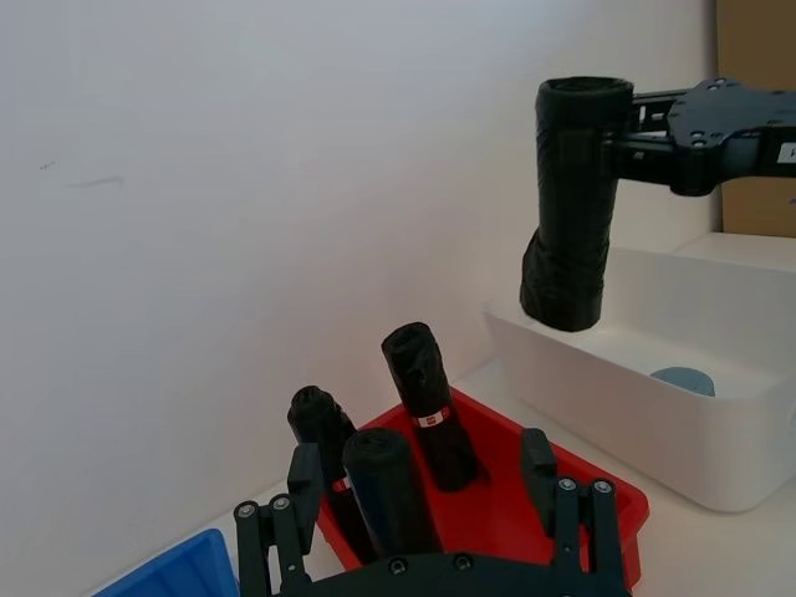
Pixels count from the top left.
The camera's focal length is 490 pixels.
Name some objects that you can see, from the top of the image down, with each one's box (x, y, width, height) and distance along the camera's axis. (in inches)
brown cardboard box: [716, 0, 80, 238]; 28.1 in
white plastic bin: [485, 250, 311, 261]; 18.8 in
blue-gray round object: [650, 367, 65, 30]; 15.1 in
red plastic bin: [318, 389, 331, 199]; 16.2 in
blue plastic bin: [95, 529, 144, 68]; 15.3 in

